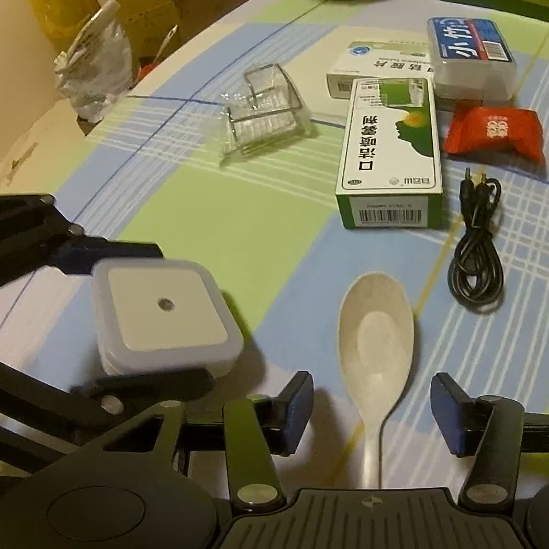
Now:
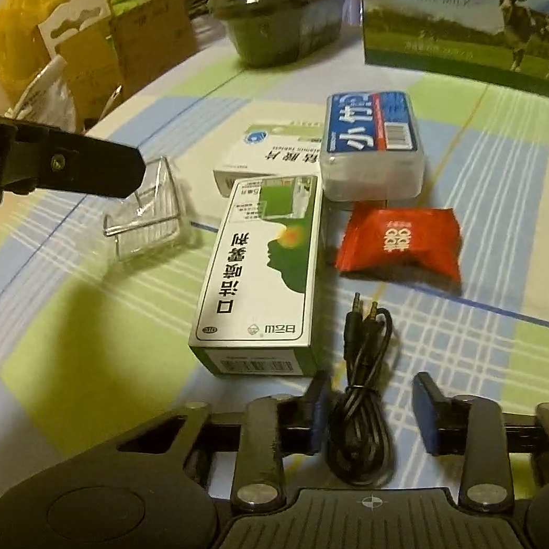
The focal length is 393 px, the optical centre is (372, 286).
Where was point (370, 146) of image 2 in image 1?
[475, 56]
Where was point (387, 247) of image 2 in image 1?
[489, 134]
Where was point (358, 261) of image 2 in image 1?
[464, 145]
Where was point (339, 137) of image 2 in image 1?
[448, 48]
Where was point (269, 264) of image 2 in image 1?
[399, 137]
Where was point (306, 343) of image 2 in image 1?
[439, 190]
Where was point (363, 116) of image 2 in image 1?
[464, 35]
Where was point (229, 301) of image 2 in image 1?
[369, 161]
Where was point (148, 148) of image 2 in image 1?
[244, 64]
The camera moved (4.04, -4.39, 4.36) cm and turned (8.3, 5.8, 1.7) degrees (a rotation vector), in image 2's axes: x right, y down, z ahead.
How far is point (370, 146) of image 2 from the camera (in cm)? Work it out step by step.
Same point in image 1: (475, 56)
Lens distortion: too large to triangulate
Depth by eye ~ 19.6 cm
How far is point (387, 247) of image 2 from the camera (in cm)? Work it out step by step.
Same point in image 1: (489, 134)
Lens distortion: too large to triangulate
Depth by eye ~ 20.3 cm
